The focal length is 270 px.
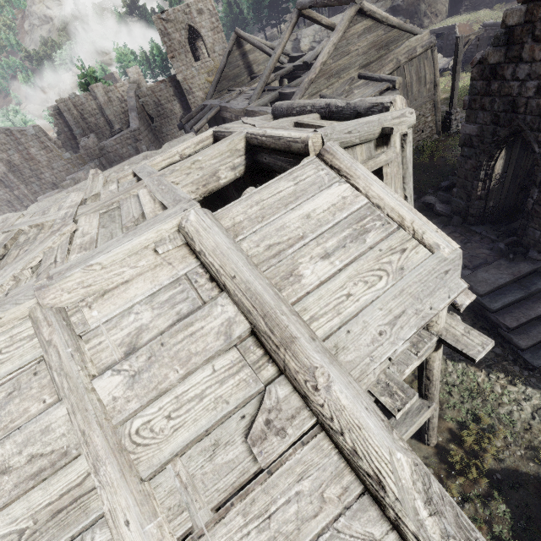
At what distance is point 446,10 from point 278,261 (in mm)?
45231

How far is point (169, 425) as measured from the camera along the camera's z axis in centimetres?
275

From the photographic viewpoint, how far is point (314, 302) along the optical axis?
335 centimetres

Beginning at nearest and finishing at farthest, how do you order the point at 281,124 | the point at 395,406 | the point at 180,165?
the point at 395,406 → the point at 180,165 → the point at 281,124

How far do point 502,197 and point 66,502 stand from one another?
14.1 metres

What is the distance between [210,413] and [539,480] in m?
9.03

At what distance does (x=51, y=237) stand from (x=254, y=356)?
384 cm

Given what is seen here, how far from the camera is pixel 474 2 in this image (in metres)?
29.9

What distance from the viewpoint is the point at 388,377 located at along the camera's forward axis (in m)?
4.27

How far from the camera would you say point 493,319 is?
893 cm

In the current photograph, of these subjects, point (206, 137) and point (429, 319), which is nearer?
point (429, 319)

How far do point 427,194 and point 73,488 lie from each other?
54.2 ft

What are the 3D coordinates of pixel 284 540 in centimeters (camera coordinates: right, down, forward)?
(12, 237, 237)

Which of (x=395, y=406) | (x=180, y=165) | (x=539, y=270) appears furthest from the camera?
(x=539, y=270)

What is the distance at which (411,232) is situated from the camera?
378 cm

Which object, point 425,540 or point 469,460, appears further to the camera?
point 469,460

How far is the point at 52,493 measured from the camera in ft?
8.34

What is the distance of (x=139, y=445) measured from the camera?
8.80 feet

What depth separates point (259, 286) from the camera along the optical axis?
308 centimetres

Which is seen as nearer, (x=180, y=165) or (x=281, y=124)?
(x=180, y=165)

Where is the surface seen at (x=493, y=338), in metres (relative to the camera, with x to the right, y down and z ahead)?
(7.41, 2.26, 9.00)

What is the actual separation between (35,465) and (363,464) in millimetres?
3141

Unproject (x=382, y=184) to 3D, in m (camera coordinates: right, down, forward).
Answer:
(1.66, -1.27, 4.00)
